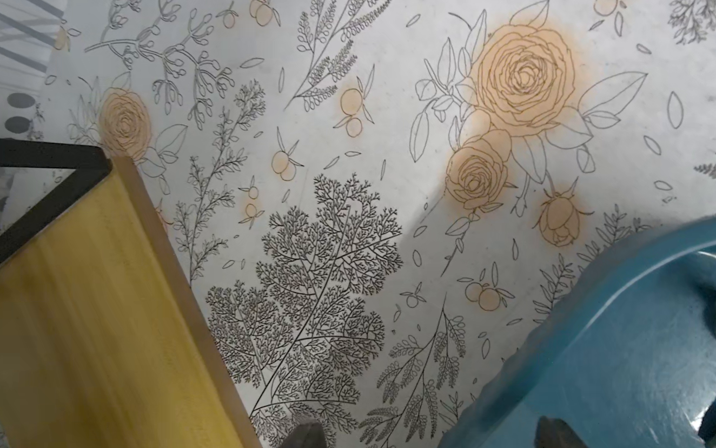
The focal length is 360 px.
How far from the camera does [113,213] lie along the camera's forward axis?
23.0 cm

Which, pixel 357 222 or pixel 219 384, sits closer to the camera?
pixel 357 222

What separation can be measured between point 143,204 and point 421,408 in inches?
7.22

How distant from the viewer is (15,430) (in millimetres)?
298

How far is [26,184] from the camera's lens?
0.909ft

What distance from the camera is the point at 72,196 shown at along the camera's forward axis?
236 mm

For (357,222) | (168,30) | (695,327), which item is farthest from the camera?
(168,30)

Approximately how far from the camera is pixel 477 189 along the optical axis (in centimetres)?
15.1

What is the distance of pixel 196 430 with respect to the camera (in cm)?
22.6

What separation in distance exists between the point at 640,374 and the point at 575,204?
0.225 feet

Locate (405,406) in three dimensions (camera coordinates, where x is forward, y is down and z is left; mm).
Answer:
(179, 85, -25)

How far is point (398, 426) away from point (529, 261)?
0.336ft

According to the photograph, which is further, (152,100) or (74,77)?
(74,77)

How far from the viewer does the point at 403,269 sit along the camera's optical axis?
0.17 meters

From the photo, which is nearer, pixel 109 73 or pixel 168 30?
pixel 168 30

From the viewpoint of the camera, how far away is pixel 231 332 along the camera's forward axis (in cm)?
22.0

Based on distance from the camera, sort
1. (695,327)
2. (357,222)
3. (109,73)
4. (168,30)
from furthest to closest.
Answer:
(109,73) > (168,30) > (357,222) > (695,327)

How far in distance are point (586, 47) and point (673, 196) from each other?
63 mm

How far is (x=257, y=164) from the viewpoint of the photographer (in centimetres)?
19.8

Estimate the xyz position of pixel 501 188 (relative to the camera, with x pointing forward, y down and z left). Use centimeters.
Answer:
(14.7, -1.4, -6.2)

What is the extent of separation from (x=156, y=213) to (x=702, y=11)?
0.883 ft

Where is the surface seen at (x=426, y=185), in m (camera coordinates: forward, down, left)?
(0.161, -0.016, -0.032)

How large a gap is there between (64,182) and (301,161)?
0.14 metres
